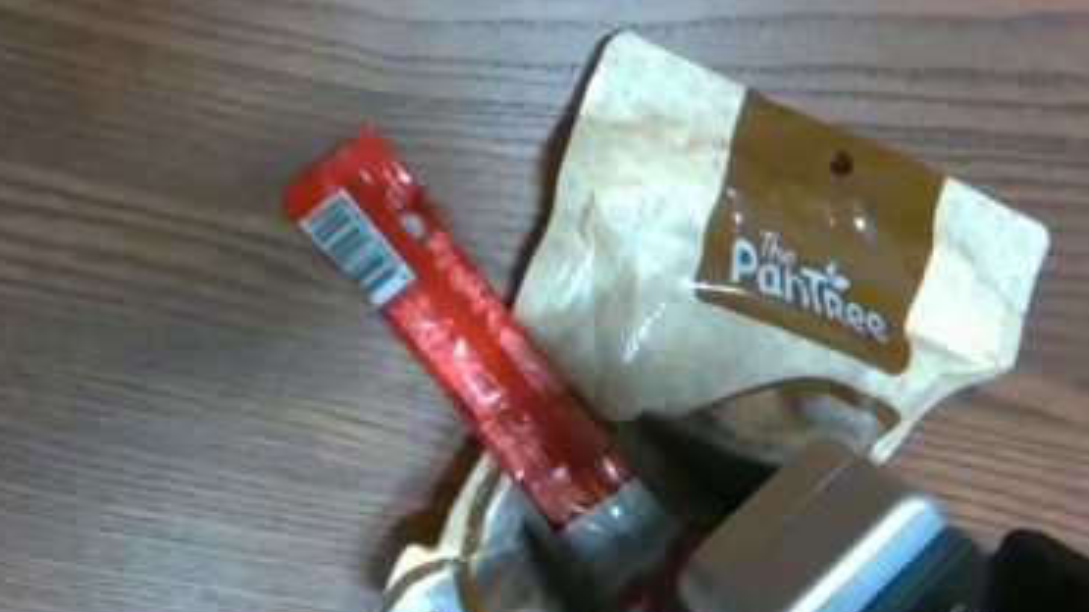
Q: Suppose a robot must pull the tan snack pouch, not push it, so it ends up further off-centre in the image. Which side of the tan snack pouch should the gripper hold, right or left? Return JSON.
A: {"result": "right"}
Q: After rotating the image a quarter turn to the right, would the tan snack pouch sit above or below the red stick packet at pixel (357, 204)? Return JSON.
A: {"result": "below"}
